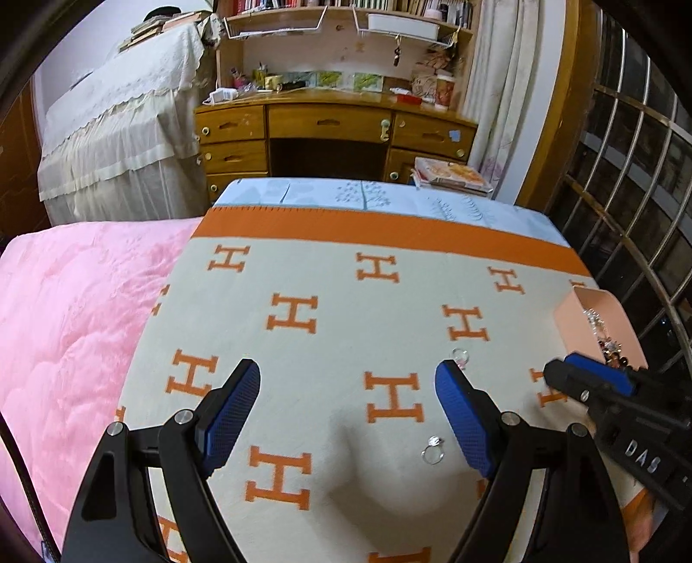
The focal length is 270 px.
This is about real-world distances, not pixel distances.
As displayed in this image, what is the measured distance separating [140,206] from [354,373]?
1.46m

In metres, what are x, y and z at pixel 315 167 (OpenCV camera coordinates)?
(-0.135, -0.597, 1.167)

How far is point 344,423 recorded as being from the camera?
0.19m

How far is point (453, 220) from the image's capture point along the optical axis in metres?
0.38

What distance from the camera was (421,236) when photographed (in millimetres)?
345

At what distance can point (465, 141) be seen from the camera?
878 millimetres

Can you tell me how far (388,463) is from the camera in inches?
6.50

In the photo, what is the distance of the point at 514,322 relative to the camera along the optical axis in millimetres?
257

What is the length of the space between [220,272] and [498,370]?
312 millimetres

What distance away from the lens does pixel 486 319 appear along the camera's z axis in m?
0.26

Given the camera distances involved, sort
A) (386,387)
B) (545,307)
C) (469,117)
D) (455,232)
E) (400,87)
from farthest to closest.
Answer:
(400,87), (469,117), (455,232), (545,307), (386,387)

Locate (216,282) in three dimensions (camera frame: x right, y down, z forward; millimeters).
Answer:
(-141, -12, 270)

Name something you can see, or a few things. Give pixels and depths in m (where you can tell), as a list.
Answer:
- pink quilt (74, 329)
- tray (571, 314): 0.232 m

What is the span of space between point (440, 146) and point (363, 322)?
98.5 centimetres

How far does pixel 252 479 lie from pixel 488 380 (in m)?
0.22

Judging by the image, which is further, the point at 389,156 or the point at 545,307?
the point at 389,156

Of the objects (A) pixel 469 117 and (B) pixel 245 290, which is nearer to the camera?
(B) pixel 245 290

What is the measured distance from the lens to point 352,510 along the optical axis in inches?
5.54
